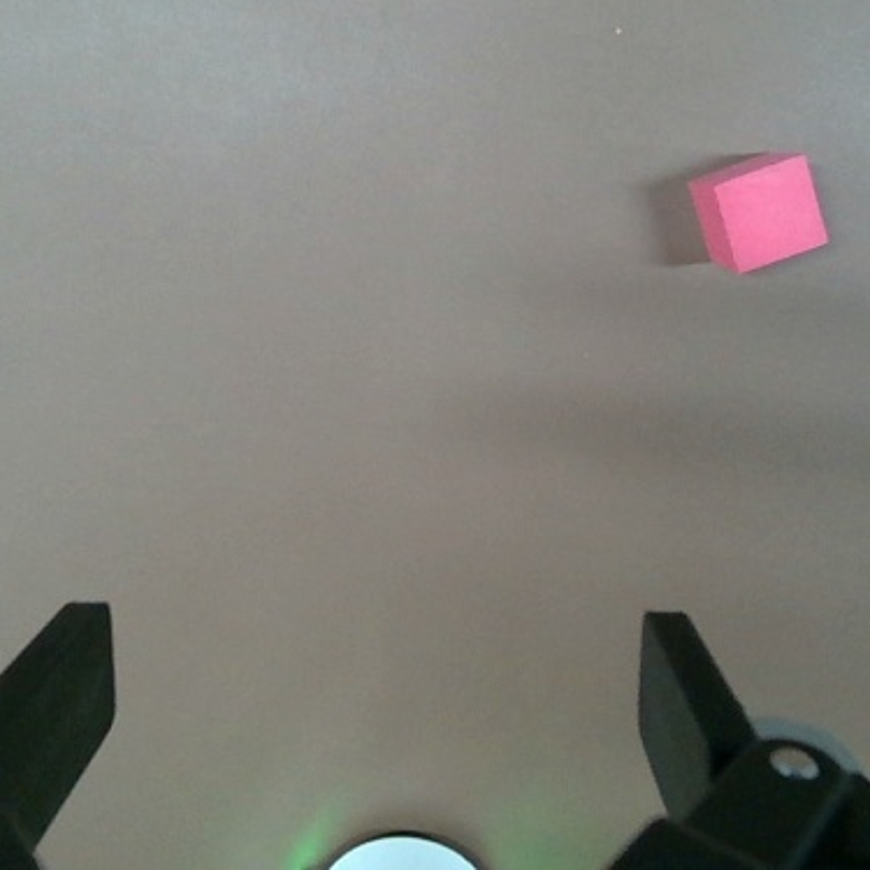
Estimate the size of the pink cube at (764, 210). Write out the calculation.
Physical size ~ 7.2 cm
Endpoints: (704, 230), (816, 193)
Apparent size = sqrt((816 - 704)**2 + (230 - 193)**2) = 118 px
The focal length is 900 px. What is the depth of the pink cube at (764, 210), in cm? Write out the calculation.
Distance from the camera = focal length * physical size / apparent size = 900 * 7.2 / 118 = 54.9 cm
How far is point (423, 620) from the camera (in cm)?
68.5
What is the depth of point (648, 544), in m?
0.669
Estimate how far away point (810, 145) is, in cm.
61.0
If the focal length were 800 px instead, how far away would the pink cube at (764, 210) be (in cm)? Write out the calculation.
Distance from the camera = focal length * physical size / apparent size = 800 * 7.2 / 118 = 48.8 cm
